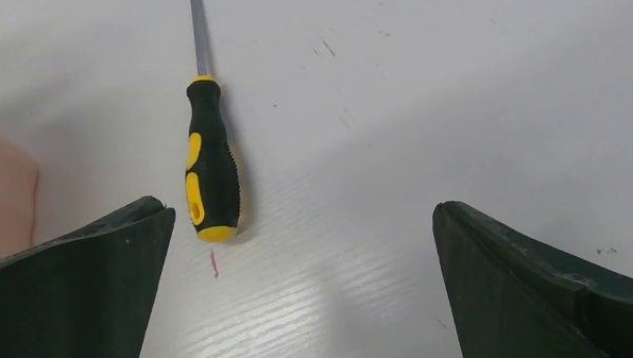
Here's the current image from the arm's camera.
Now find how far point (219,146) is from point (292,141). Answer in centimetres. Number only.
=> 4.2
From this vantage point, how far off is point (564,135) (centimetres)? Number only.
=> 23.1
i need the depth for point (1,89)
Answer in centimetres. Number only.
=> 34.0
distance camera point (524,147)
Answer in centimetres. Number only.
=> 23.4
